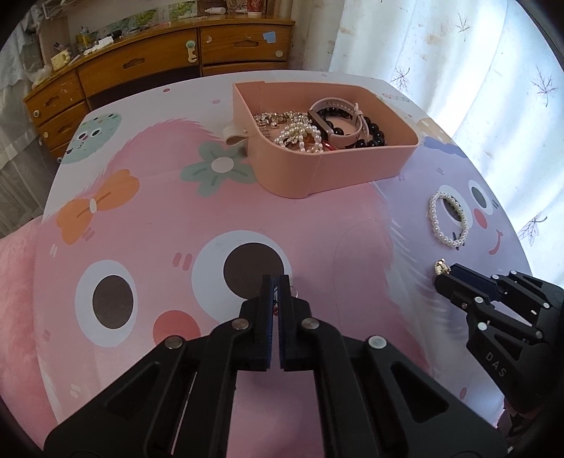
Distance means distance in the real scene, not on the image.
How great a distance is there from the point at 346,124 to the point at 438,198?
15.1 centimetres

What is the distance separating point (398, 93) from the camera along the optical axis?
378 mm

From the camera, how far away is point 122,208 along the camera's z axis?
159mm

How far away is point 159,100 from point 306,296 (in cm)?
33.1

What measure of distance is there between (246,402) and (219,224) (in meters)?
0.130

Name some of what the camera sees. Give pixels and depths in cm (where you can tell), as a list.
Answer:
- brooch [441, 267]: 15.1 cm
- red stone [294, 291]
- white curtain [458, 53]
- round table [106, 116]: 23.7 cm
- wooden dresser [141, 67]: 51.9 cm

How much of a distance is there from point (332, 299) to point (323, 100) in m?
0.213

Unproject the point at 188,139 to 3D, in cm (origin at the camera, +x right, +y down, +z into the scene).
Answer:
(-9.7, -8.9, 21.1)

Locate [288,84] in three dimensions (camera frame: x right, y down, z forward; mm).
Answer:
(14, -157, 212)

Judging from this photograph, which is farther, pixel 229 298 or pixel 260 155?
pixel 260 155

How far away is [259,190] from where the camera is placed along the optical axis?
183 millimetres

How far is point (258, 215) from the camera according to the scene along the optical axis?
0.170 meters

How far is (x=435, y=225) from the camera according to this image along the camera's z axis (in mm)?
178

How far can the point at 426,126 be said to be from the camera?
30.8 cm

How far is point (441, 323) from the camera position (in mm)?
131

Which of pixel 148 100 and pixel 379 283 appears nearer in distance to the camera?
pixel 379 283

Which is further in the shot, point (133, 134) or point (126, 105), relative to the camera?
point (126, 105)

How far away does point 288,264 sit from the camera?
0.496 feet
